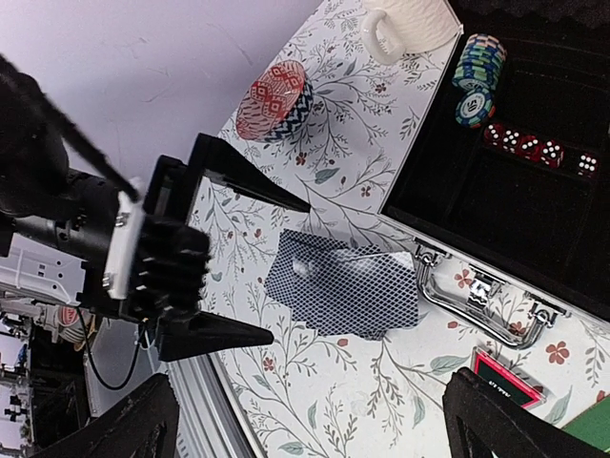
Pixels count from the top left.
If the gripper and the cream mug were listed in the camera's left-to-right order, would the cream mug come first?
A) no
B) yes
A) no
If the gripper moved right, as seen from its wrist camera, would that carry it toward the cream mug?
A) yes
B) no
A) yes
